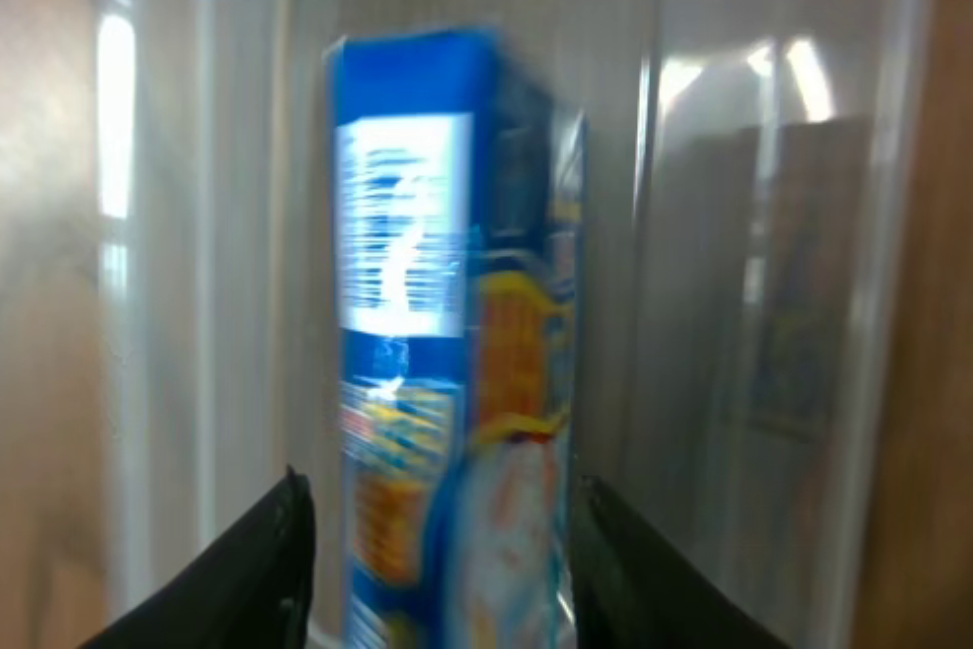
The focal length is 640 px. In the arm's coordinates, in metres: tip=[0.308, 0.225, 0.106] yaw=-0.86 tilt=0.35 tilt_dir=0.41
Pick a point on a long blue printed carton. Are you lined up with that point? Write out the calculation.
Long blue printed carton: at (423, 312)
Going straight down, the gripper lands at: (405, 366)
Gap right in the picture ≈ -0.004 m
Gap up in the picture ≈ 0.034 m
Picture right, in the arm's axes = (cos(yaw), sin(yaw)) = (cos(-0.86), sin(-0.86)) = (0.652, -0.758)
Picture up, in the arm's axes = (-sin(yaw), cos(yaw)) = (0.758, 0.652)
Move = gap right × picture right + gap up × picture up = -0.004 × (0.652, -0.758) + 0.034 × (0.758, 0.652) = (0.023, 0.025) m
Goal = tip + move = (0.308, 0.225) + (0.023, 0.025) = (0.331, 0.250) m
Length of the move = √(0.023² + 0.025²) = 0.034 m
Lined up (within 0.02 m)? 0.034 ≥ 0.02, so no
